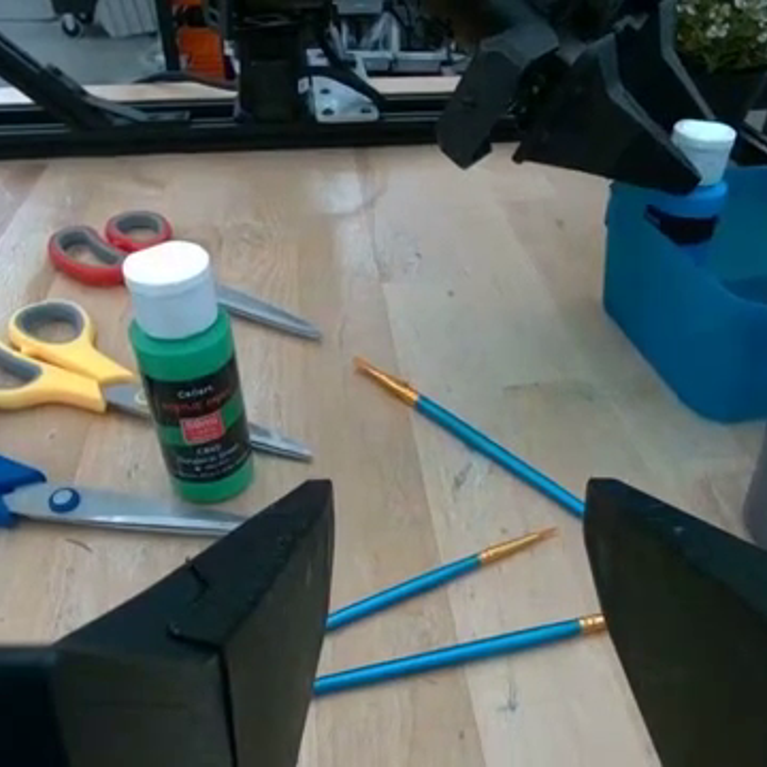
(1) If the gripper stays where it is, which is farther from its fingertips, the blue bin at x=712, y=316 or the green paint bottle at x=182, y=322?
Solution: the blue bin
(2) With the green paint bottle at x=182, y=322 as the goal, is the required motion of the yellow-handled scissors at x=62, y=373 to the left or to the right in the image?
Solution: right
